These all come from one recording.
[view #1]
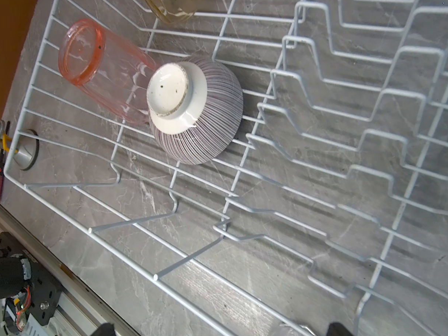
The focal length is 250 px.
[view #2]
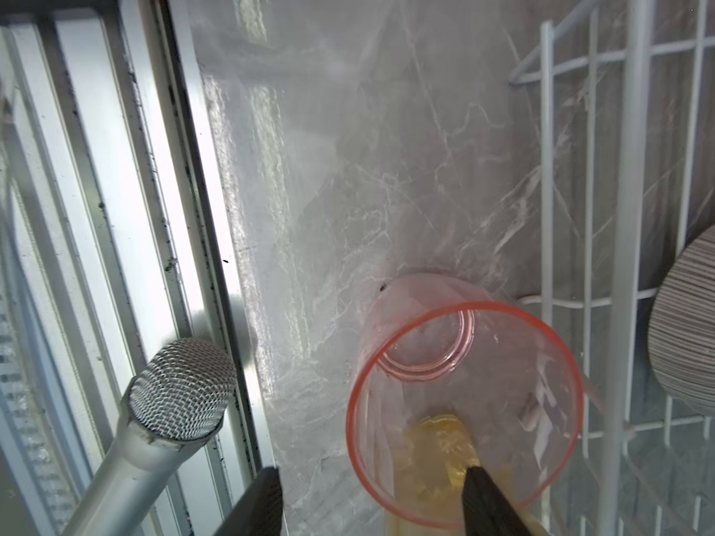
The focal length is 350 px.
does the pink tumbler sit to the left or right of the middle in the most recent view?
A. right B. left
A. right
